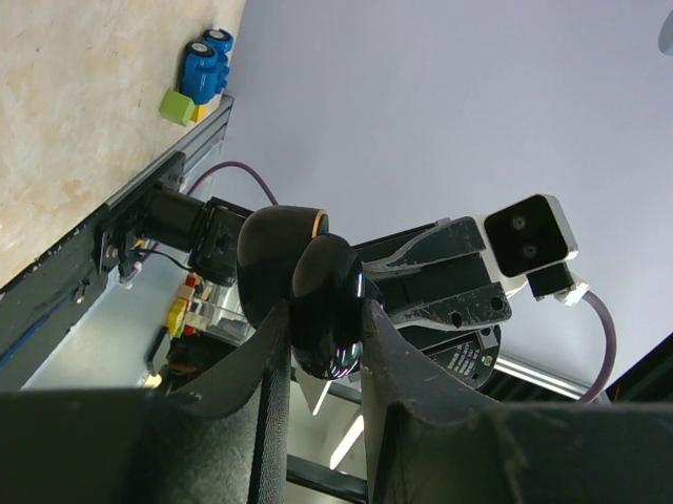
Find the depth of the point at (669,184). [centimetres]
Estimated at 73.6 cm.
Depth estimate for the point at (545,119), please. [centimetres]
It's about 70.4 cm away.
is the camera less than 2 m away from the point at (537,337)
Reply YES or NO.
YES.
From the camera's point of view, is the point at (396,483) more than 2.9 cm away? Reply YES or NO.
YES.
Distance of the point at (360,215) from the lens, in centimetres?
Roughly 84.0 cm from the viewpoint.
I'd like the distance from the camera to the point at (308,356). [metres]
Looks like 0.132 m.
